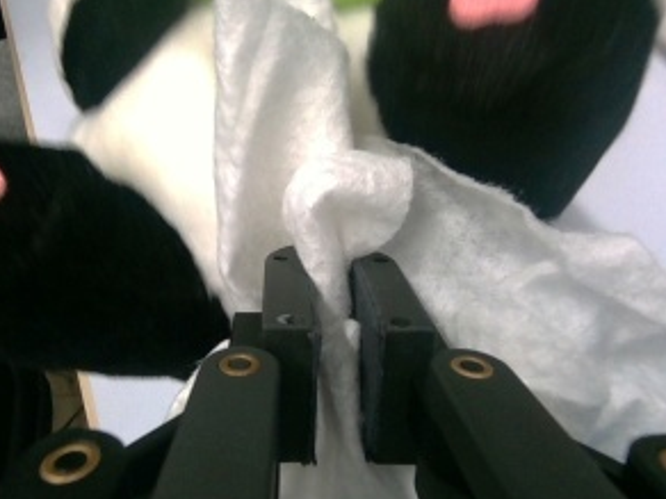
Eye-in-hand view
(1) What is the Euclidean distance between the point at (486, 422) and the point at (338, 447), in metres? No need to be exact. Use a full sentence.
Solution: Measured in 3D, the distance from the point at (486, 422) to the point at (338, 447) is 0.03 m.
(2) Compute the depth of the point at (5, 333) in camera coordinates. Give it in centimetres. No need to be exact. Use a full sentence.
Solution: The point at (5, 333) appears at a camera distance of 9 cm.
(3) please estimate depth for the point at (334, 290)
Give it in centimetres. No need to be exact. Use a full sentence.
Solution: From where the picture was taken, the point at (334, 290) is about 10 cm away.
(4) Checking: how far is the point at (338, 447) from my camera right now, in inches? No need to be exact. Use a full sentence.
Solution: The distance between the lens and the point at (338, 447) is 3 in.
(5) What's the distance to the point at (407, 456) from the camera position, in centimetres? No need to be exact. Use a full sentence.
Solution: The camera is separated from the point at (407, 456) by 8 cm.
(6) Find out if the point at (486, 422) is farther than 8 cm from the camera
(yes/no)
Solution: No
